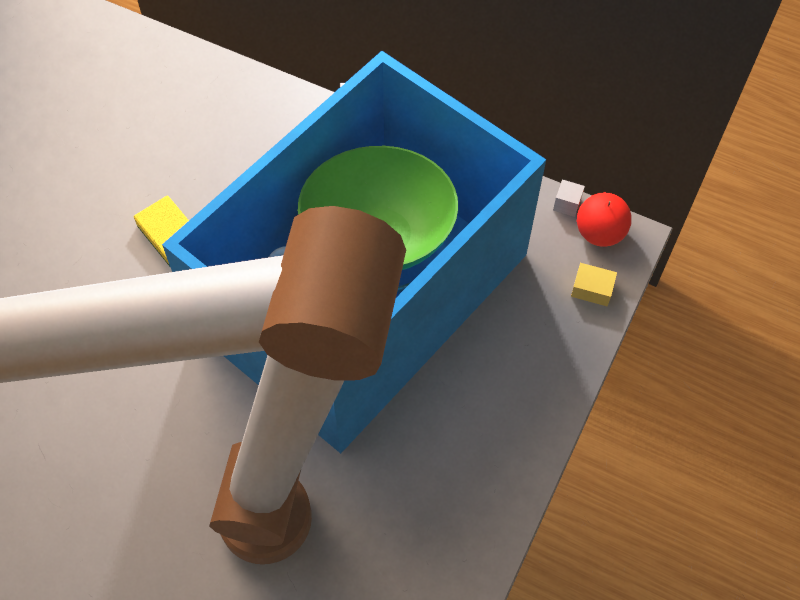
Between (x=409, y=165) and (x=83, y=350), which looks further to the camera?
(x=409, y=165)

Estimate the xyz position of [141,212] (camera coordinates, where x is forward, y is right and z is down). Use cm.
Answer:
(145.0, -35.5, -12.0)

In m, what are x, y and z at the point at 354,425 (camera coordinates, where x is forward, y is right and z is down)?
(1.285, -0.055, 0.153)

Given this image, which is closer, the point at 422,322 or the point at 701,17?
the point at 422,322

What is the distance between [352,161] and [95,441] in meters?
0.478

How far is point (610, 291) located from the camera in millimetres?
1391

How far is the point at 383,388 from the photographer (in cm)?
128.9

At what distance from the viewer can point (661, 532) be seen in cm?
191.7

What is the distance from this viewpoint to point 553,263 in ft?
4.735

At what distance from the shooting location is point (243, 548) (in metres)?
1.219

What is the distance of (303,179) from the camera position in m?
1.349

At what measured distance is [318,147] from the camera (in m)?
1.329

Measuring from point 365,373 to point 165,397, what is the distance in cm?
68.1

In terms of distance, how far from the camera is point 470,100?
6.397 ft

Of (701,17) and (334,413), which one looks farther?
(701,17)

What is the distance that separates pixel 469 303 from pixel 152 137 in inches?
21.39

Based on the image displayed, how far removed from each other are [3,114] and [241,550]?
2.547 feet
